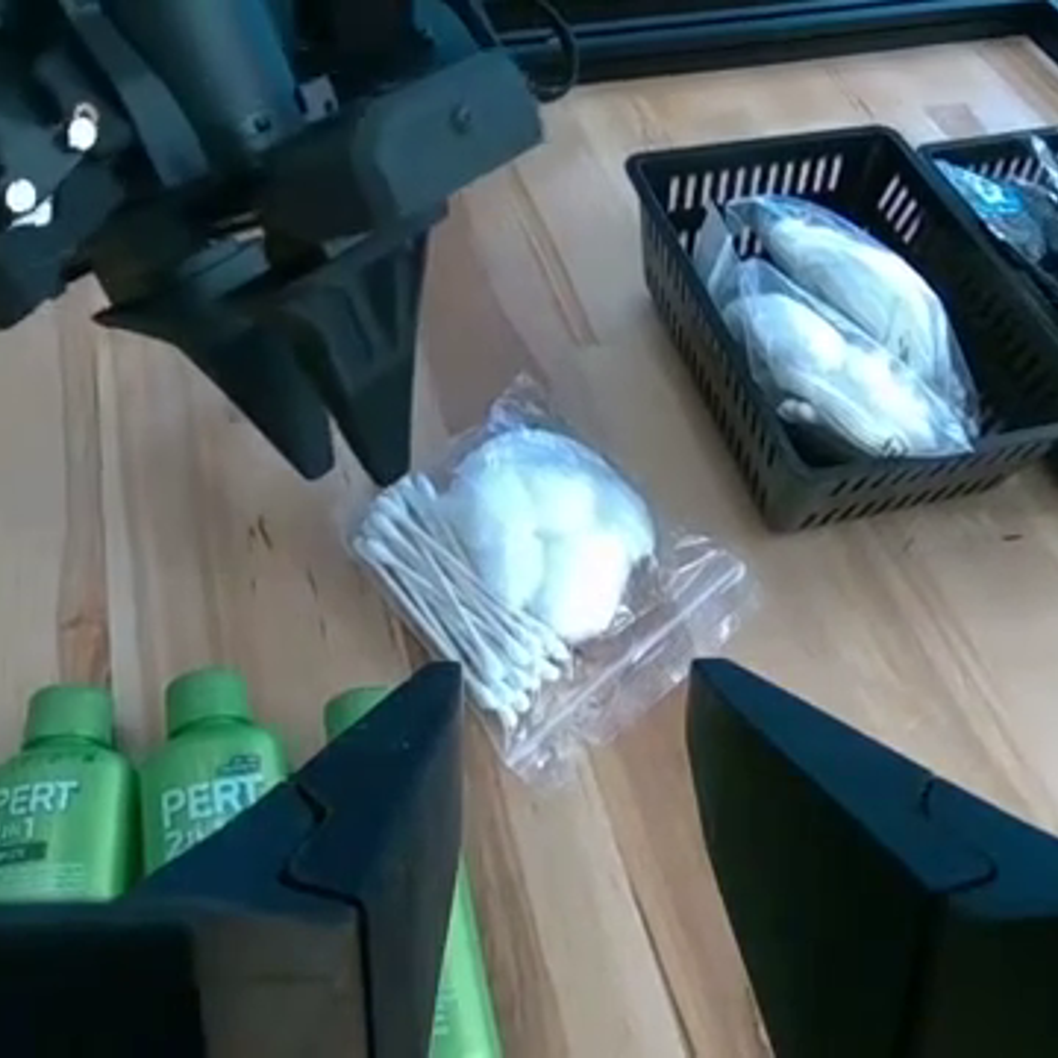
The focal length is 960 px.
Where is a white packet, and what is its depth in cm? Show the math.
Location: (545, 583)
Opposite edges: (450, 452), (655, 701)
Size in the image = √((655 - 450)² + (701 - 452)²) = 323 px
Real size ≈ 10.3 cm
Depth = focal length · real size / size in the image = 960 · 10.3 / 323 = 30.6 cm
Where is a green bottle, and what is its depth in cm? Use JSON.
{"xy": [54, 836], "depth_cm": 23.2}
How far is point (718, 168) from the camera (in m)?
0.358
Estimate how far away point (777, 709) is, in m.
0.089
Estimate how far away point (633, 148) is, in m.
0.445
